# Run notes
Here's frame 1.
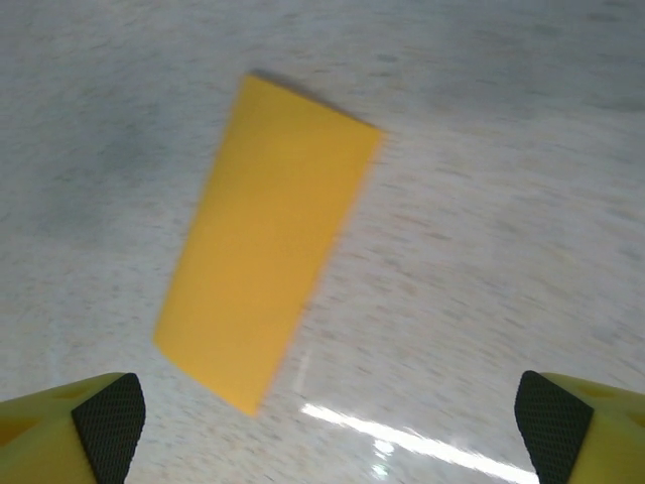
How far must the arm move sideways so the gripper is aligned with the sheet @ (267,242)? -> Around 3.6 cm to the left.
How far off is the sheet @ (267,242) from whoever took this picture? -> The camera is 24.1 cm from the sheet @ (267,242).
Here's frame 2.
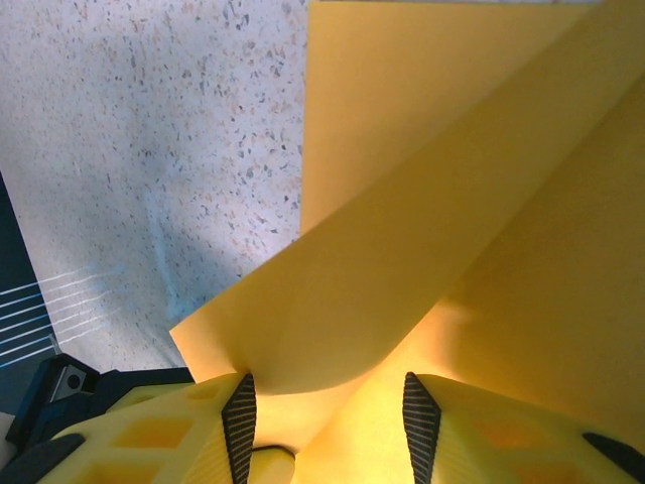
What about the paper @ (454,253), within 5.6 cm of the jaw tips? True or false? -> True.
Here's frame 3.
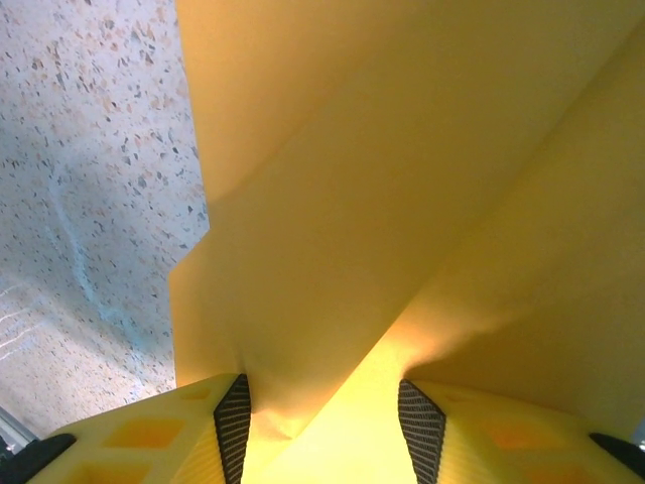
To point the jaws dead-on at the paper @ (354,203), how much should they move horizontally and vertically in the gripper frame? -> You'd go 0.4 cm to the right and 4.7 cm up.
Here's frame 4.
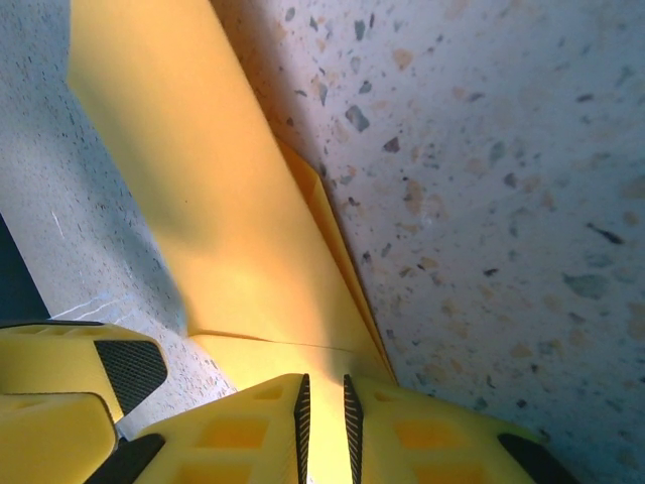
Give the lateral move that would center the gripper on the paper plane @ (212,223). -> From here, 3.2 cm to the left.
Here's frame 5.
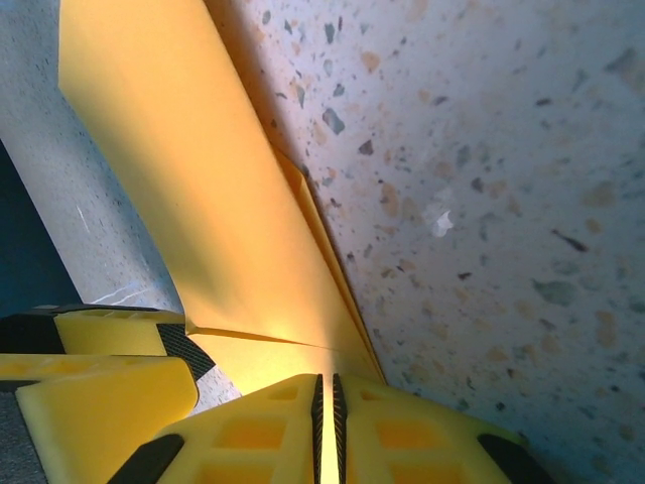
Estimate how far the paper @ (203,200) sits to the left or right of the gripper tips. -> Approximately 3.5 cm to the left.
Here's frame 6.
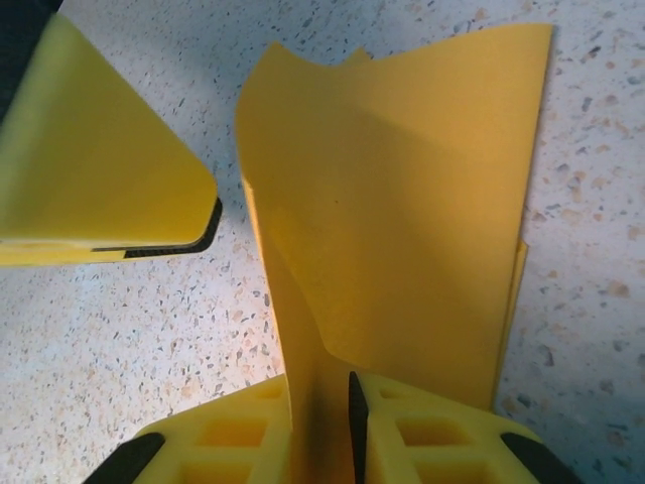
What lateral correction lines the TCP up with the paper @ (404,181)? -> My estimate is 2.2 cm to the right.
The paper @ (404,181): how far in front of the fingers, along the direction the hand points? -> Approximately 4.2 cm.
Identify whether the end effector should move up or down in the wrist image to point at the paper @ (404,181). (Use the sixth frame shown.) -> Up, as the camera sees it.
